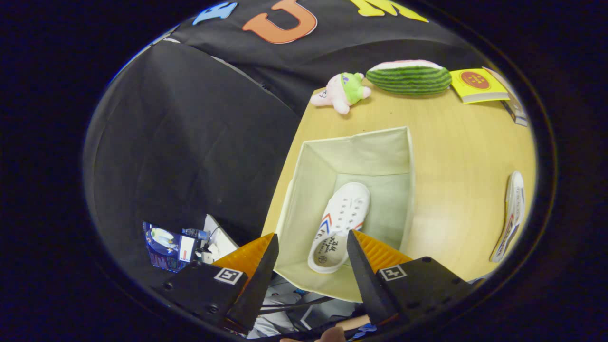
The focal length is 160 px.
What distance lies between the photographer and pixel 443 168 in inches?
10.01

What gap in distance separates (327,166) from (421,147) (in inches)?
9.66

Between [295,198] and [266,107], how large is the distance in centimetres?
82.6

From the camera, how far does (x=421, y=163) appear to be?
296mm

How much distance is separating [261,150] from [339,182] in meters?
0.700

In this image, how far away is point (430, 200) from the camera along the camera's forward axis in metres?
0.258

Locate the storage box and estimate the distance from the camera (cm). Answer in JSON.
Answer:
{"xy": [304, 189], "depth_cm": 29.9}

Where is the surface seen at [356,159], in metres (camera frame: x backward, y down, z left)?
(-0.310, -0.042, -0.093)

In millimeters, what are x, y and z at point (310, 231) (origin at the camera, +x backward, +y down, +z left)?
(-321, 136, -1)

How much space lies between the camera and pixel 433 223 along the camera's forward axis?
9.24 inches

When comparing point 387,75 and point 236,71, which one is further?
point 236,71

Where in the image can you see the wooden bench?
[456,156]

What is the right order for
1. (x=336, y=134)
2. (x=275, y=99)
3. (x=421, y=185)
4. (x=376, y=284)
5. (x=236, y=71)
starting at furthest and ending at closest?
(x=275, y=99) → (x=236, y=71) → (x=336, y=134) → (x=421, y=185) → (x=376, y=284)

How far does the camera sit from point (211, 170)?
0.772 meters

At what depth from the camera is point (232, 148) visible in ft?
2.690

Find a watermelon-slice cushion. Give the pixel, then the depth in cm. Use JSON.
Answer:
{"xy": [410, 76], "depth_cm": 27.6}

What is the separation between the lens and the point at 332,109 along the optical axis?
1.859ft

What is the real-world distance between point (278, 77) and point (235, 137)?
1.496ft

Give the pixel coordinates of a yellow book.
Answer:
(477, 86)

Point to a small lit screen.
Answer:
(166, 244)

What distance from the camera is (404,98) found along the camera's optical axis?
1.202 feet

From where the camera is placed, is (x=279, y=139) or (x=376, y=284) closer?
(x=376, y=284)
